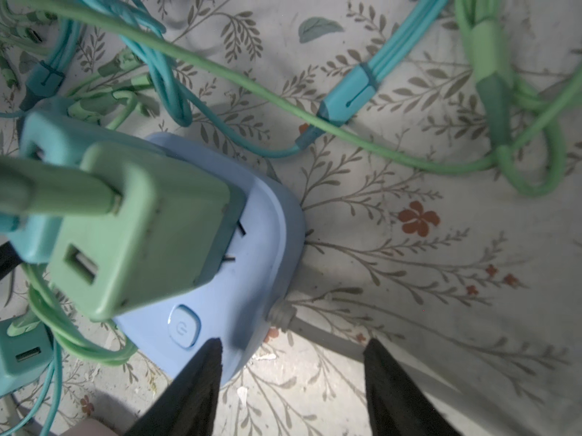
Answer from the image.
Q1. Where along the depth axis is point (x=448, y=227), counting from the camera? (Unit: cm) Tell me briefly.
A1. Around 10.0 cm.

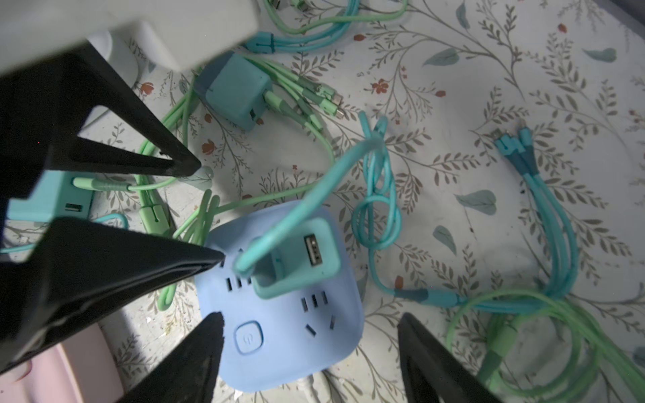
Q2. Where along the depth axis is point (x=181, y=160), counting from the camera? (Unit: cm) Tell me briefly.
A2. Around 14.1 cm.

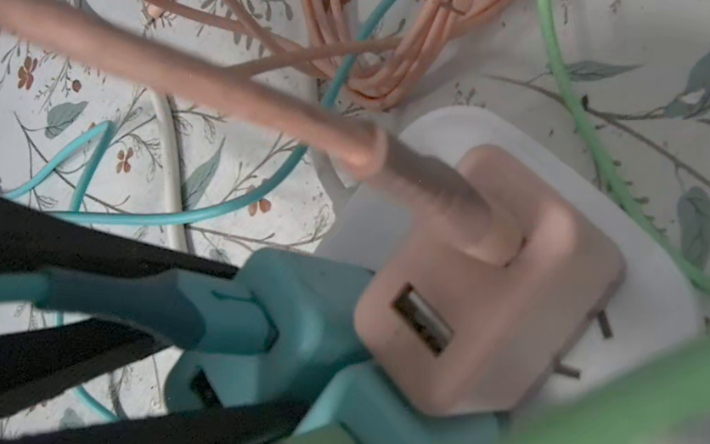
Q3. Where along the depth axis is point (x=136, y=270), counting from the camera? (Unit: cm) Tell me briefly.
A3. Around 11.2 cm.

